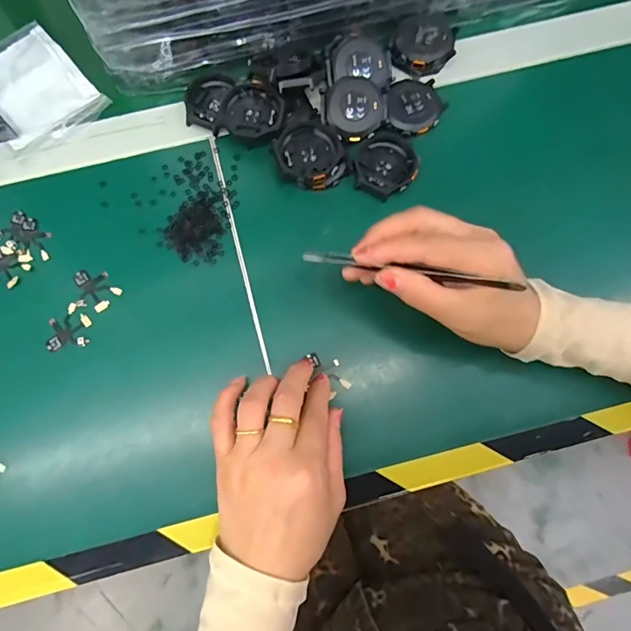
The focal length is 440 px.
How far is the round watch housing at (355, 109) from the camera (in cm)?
35.4
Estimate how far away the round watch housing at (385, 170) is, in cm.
34.8
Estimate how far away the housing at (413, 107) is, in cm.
35.7
